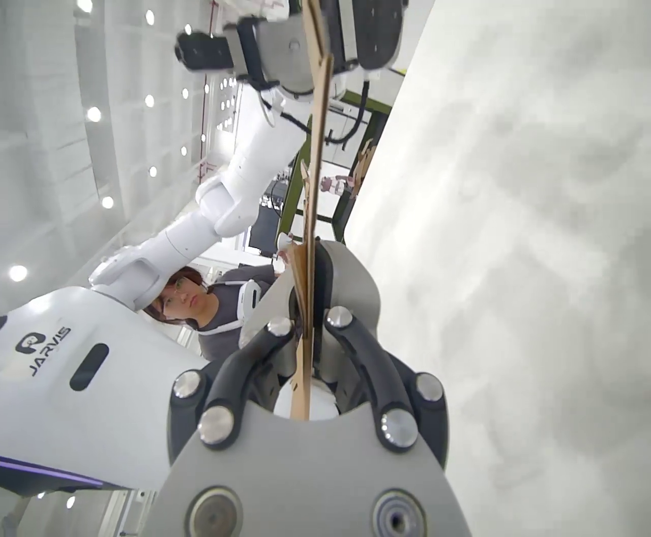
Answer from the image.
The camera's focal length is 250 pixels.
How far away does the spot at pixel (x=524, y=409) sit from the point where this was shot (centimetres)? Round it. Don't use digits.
Nineteen centimetres

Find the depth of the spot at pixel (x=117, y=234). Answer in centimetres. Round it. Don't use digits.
Four hundred forty-six centimetres

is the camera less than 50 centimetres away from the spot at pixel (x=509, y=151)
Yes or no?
Yes

